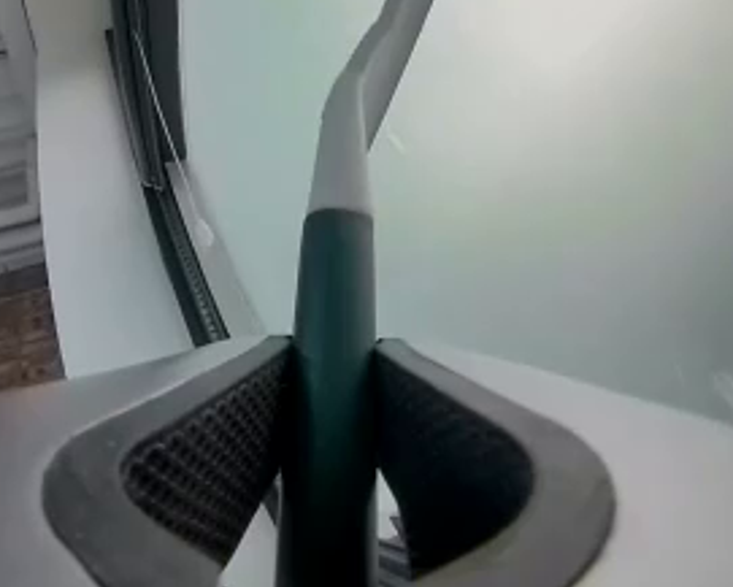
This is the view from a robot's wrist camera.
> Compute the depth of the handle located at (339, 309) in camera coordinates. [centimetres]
11.0 centimetres or so.
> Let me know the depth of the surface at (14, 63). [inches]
The depth is 39.9 inches.
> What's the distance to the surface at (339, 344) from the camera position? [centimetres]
11.0 centimetres from the camera.
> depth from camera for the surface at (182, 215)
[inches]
The surface at (182, 215) sits about 30.9 inches away.
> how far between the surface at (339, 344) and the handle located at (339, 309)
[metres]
~0.009 metres
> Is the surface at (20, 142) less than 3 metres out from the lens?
Yes.
